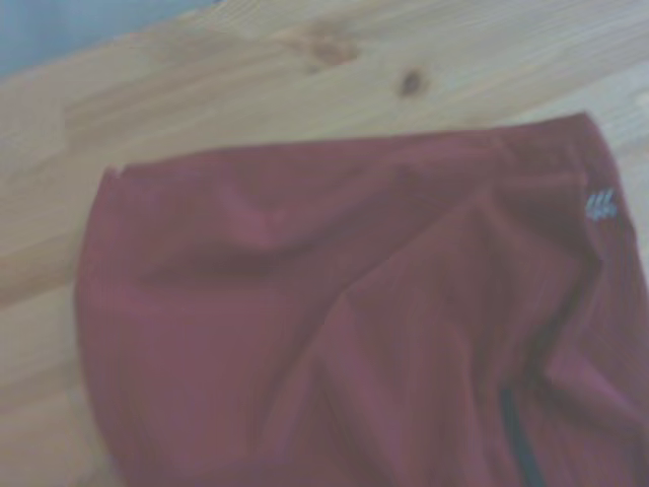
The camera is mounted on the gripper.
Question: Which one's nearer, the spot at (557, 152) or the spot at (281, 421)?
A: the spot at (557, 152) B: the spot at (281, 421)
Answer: B: the spot at (281, 421)

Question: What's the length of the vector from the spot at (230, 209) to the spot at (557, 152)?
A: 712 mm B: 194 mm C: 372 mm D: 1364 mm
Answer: B: 194 mm

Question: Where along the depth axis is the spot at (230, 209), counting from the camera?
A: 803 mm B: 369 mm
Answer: B: 369 mm

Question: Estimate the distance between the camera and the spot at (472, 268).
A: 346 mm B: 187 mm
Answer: A: 346 mm

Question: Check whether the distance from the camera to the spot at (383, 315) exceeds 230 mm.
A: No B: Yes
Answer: B: Yes

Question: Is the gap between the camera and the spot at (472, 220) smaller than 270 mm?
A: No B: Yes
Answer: A: No

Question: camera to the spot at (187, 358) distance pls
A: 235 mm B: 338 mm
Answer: B: 338 mm

